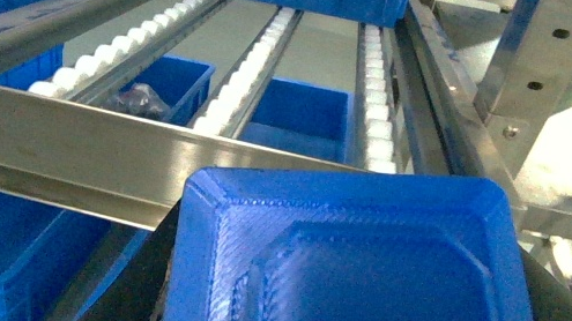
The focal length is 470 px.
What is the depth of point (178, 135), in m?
0.333
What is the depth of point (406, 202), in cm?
6.4
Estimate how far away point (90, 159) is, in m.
0.352
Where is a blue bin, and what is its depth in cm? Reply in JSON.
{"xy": [311, 264], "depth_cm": 6.1}
